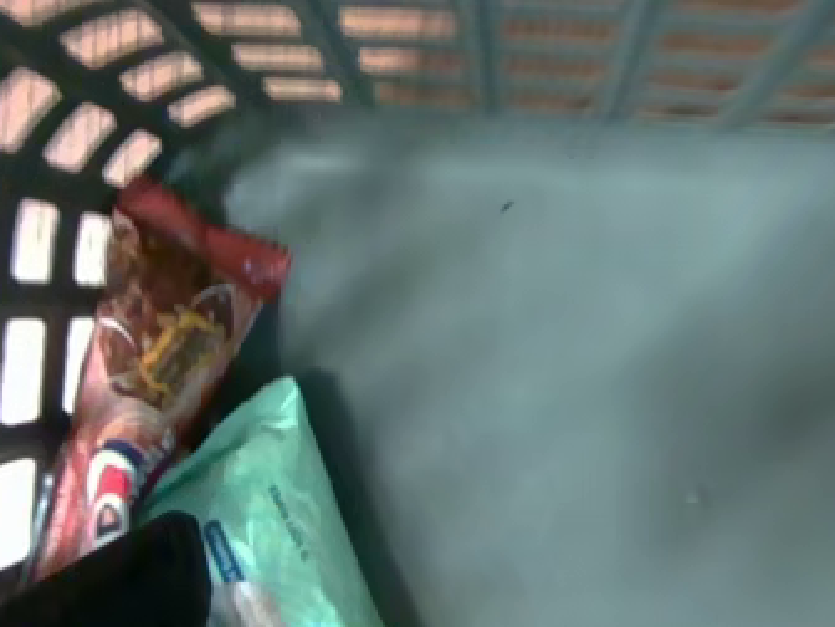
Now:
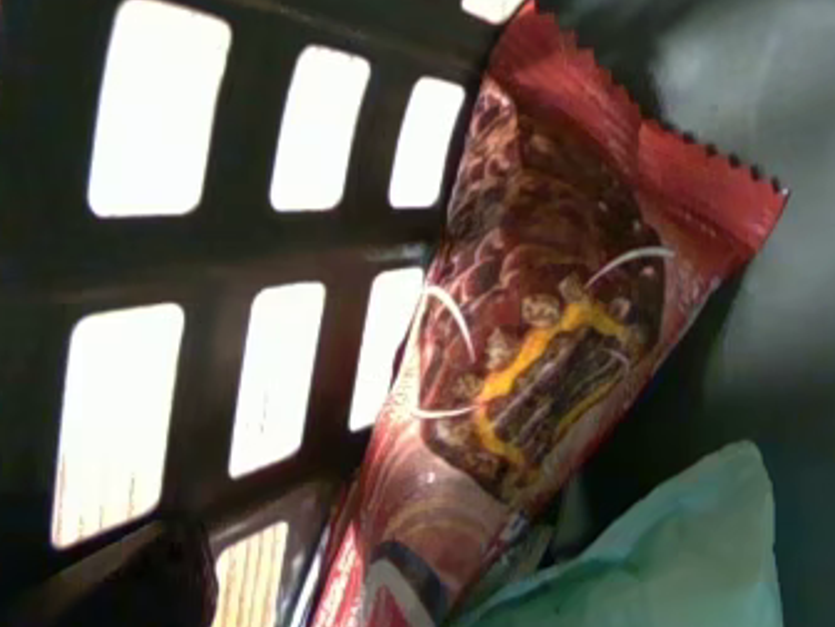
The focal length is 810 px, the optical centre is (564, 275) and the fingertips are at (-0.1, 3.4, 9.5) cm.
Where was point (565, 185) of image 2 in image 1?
[169, 261]
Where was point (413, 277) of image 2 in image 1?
[87, 320]
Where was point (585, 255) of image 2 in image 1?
[185, 293]
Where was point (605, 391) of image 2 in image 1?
[208, 360]
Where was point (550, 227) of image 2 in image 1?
[164, 281]
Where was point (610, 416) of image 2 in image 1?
[213, 375]
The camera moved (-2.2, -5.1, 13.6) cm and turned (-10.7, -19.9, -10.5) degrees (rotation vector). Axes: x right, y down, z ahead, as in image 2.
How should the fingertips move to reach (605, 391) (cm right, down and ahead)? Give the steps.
In image 1: (208, 360)
Lens distortion: small
Corrected for the turn = (208, 360) rotated by (10.7, 19.9, 10.5) degrees = (513, 170)
Parallax in y = 170 - 391 = -221 px
Pixels from centre = 170 - 275 = -105 px
Depth = (focal length * move down - pixels from centre * move ahead) / parallax = (810 * (-5.1) - (-105) * 13.6) / (-221) = (-4131 - (-1428)) / (-221) = -2703 / (-221) = 12.2 cm
Right of the camera = (x - centre x) * depth / focal length = (605 - 564) * 12.2 / 810 = 0.6 cm
Down from the camera = (y - centre y) * depth / focal length = (391 - 275) * 12.2 / 810 = 1.7 cm
Offset = (right, down, depth) - fingertips = (0.6, 1.7, 12.2) - (-0.1, 3.4, 9.5) = (0.7, -1.7, 2.7) cm
If I closed now, would that point be between the fingertips? no
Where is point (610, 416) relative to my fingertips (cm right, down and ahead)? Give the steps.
In image 1: (213, 375)
Lens distortion: small
Corrected for the turn = (213, 375) rotated by (10.7, 19.9, 10.5) degrees = (516, 185)
Parallax in y = 185 - 416 = -231 px
Pixels from centre = 185 - 275 = -90 px
Depth = (focal length * move down - pixels from centre * move ahead) / parallax = (810 * (-5.1) - (-90) * 13.6) / (-231) = (-4131 - (-1224)) / (-231) = -2907 / (-231) = 12.6 cm
Right of the camera = (x - centre x) * depth / focal length = (610 - 564) * 12.6 / 810 = 0.7 cm
Down from the camera = (y - centre y) * depth / focal length = (416 - 275) * 12.6 / 810 = 2.2 cm
Offset = (right, down, depth) - fingertips = (0.7, 2.2, 12.6) - (-0.1, 3.4, 9.5) = (0.8, -1.2, 3.1) cm
If I closed now, would that point be between the fingertips? no
